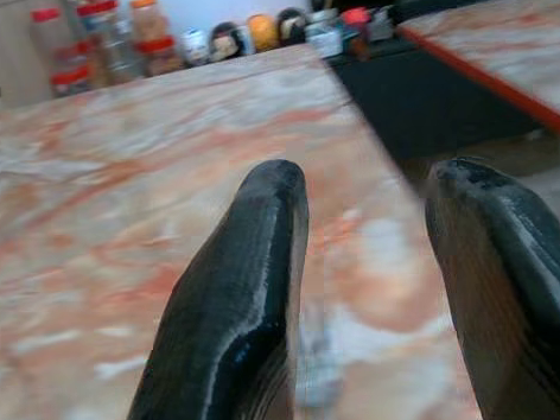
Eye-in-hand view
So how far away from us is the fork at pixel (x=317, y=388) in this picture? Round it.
20 cm
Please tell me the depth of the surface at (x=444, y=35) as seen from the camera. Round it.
71 cm
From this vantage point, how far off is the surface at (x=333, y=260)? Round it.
28 cm
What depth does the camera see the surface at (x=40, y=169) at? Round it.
54 cm
